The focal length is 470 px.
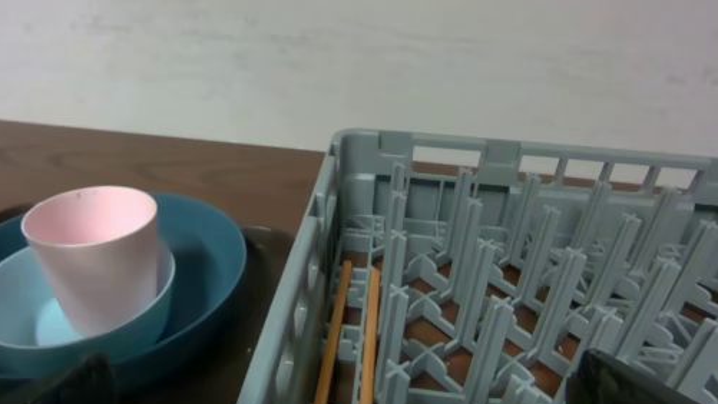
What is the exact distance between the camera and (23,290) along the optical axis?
302 millimetres

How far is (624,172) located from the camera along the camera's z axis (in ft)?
1.94

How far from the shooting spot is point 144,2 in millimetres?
563

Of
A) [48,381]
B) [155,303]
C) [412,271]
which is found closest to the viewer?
[48,381]

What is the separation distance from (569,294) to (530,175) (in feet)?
0.47

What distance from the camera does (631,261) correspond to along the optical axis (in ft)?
1.34

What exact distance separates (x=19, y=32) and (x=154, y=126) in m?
0.21

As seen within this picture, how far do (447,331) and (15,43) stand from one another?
666 millimetres

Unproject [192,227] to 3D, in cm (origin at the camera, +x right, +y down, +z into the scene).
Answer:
(-14.1, 2.1, 38.7)

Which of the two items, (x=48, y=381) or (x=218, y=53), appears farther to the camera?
(x=218, y=53)

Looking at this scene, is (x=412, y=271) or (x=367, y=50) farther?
(x=367, y=50)

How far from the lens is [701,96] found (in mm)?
544

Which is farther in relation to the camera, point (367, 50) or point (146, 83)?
point (146, 83)

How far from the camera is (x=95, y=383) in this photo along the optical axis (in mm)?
85

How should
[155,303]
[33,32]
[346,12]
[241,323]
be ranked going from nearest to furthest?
[155,303] → [241,323] → [346,12] → [33,32]

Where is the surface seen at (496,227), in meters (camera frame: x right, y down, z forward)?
(0.125, 0.023, 0.432)

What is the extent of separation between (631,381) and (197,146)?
1.995ft

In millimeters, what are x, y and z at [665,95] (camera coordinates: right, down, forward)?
(347, -120, 547)

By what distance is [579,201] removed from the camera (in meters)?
0.41

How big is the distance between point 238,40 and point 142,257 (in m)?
0.37

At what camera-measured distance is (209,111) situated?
61.7 cm

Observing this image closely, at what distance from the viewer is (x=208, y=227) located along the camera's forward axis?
0.38 m

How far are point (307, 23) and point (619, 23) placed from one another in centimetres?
34.3
